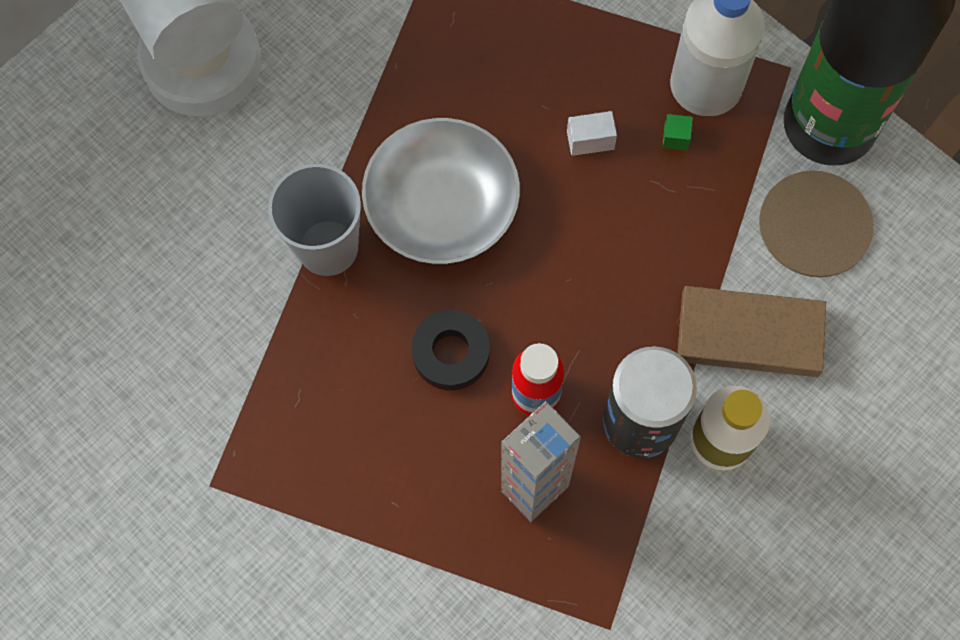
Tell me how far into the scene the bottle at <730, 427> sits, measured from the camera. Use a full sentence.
In camera coordinates, the bottle at <730, 427> has a depth of 111 cm.

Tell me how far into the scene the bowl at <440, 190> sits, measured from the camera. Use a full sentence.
In camera coordinates, the bowl at <440, 190> has a depth of 128 cm.

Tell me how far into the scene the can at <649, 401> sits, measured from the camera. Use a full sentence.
In camera coordinates, the can at <649, 401> has a depth of 109 cm.

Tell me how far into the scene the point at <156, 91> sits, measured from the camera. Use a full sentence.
In camera coordinates, the point at <156, 91> has a depth of 128 cm.

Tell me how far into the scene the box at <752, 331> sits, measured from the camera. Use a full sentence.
In camera coordinates, the box at <752, 331> has a depth of 122 cm.

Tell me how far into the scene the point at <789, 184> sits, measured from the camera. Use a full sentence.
In camera coordinates, the point at <789, 184> has a depth of 128 cm.

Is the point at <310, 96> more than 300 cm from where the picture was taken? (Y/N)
N

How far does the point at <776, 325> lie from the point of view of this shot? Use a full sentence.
The camera is separated from the point at <776, 325> by 122 cm.

